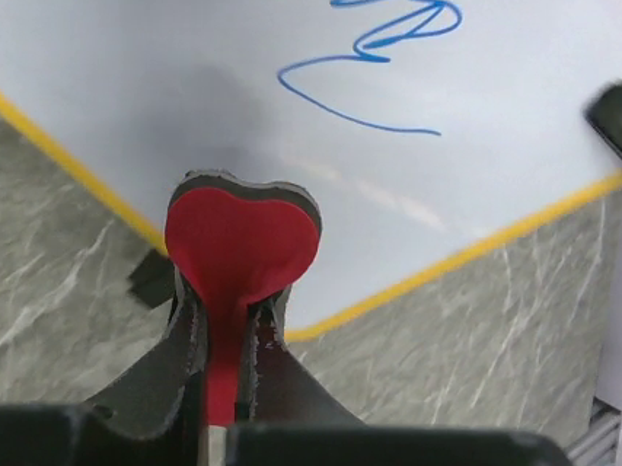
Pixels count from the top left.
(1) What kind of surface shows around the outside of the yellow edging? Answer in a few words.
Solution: A grey, marble-patterned surface
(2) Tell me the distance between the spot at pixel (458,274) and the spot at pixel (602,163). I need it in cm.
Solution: 19.2
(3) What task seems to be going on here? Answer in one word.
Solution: Erasing
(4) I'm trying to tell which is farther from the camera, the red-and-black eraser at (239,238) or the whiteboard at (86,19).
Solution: whiteboard
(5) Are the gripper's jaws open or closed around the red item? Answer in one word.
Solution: Closed
